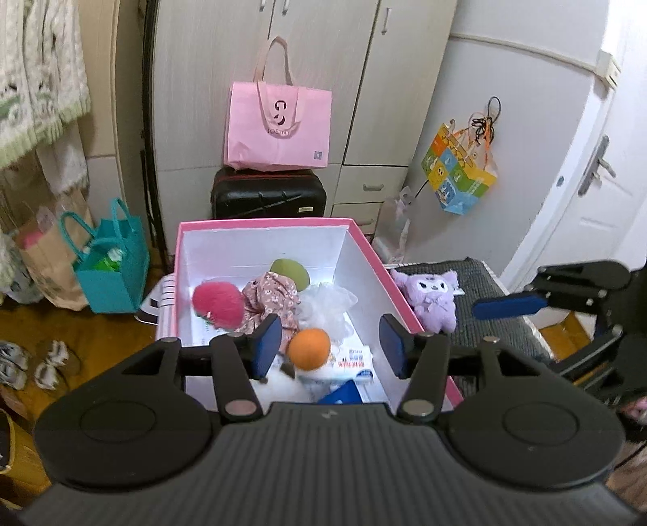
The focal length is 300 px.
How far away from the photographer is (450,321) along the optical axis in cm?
38.0

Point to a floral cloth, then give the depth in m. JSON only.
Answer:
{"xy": [270, 302], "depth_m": 0.289}

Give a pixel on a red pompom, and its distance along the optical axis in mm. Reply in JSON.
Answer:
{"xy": [217, 302], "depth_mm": 312}

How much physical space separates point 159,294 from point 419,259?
3.752 feet

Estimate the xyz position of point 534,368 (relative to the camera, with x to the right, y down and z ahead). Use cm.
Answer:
(6.0, 3.4, 6.7)

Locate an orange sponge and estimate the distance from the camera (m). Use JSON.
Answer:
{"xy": [309, 349], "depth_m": 0.276}

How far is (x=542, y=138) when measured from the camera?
67.2cm

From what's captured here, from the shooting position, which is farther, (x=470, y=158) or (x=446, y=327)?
(x=470, y=158)

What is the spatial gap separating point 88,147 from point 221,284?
38.39 inches

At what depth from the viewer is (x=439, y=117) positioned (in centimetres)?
109.4

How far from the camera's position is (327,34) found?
793 mm

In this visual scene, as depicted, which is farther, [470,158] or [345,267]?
[470,158]

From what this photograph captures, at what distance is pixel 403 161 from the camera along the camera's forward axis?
1266mm

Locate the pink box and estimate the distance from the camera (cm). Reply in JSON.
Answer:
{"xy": [259, 223], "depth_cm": 32.7}

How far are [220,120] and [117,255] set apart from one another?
0.545 m

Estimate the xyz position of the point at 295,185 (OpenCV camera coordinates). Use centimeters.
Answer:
(-9.7, -20.2, 92.0)

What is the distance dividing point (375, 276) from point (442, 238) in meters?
0.933

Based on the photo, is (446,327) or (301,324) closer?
(301,324)

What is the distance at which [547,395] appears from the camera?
0.053m

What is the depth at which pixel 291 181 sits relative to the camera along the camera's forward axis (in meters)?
0.927

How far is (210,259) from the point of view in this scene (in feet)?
1.090

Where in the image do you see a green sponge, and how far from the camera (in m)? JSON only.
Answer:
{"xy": [290, 272], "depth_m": 0.352}

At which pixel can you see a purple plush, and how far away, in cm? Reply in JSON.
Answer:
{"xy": [433, 297], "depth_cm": 40.0}
